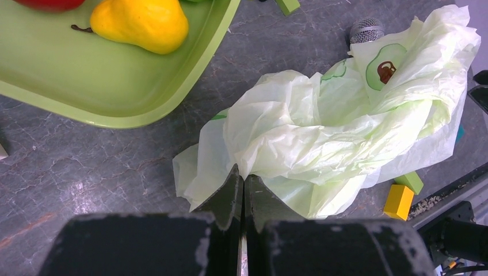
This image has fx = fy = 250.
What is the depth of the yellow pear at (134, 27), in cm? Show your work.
Real size ≈ 9.3 cm
Opposite edges: (90, 27), (188, 27)
Size in the image = 188 - 90 = 98 px
Depth = focal length · real size / size in the image = 250 · 9.3 / 98 = 23.7 cm
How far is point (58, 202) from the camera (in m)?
0.23
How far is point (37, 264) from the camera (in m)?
0.22
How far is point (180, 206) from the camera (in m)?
0.28
